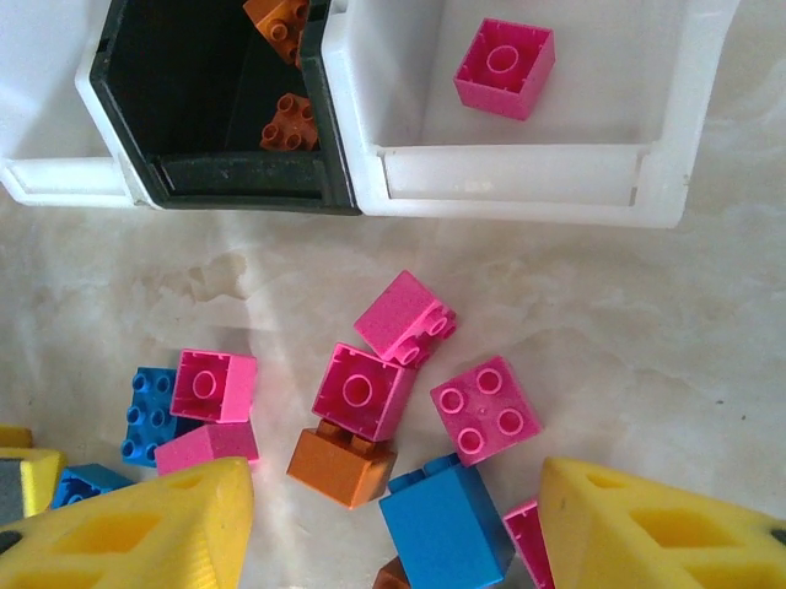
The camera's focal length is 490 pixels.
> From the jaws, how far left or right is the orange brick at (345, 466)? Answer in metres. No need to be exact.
That's 0.02 metres to the left.
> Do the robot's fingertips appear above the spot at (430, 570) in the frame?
Yes.
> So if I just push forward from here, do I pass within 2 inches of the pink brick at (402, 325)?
yes
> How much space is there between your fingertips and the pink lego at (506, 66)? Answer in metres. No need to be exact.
approx 0.18 metres
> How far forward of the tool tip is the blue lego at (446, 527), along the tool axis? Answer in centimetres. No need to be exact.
Estimated 5 centimetres.
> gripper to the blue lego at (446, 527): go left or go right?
I'd say right.
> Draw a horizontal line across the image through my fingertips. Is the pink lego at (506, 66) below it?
No.
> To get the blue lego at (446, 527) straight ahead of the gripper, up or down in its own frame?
Move down.
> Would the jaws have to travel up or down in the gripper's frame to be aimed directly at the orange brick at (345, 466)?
Shift down.
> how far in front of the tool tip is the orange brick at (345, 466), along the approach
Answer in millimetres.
The orange brick at (345, 466) is 69 millimetres ahead.
